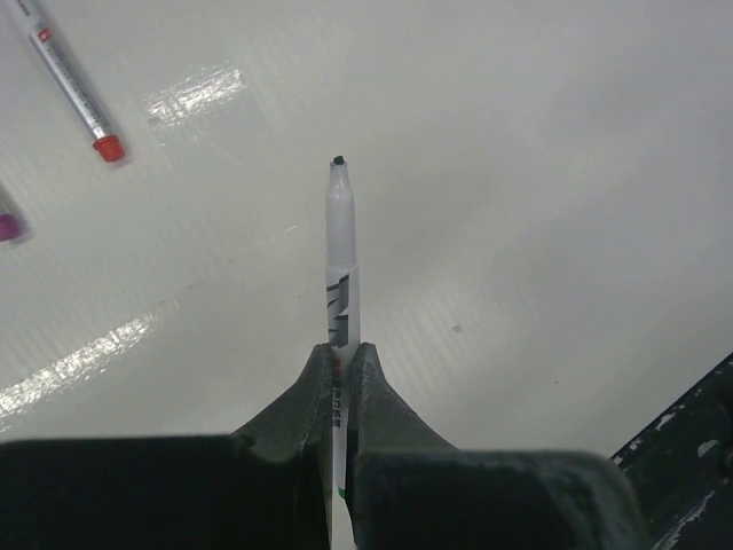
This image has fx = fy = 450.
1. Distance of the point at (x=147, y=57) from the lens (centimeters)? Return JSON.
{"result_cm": 19.3}
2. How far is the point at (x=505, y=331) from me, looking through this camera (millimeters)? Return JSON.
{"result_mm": 247}
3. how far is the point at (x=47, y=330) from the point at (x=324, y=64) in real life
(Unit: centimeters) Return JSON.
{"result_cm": 17.2}
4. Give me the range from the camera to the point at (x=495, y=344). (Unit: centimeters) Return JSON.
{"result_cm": 24.6}
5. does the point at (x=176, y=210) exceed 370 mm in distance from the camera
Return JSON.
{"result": false}
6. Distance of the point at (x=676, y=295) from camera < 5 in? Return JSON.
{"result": false}
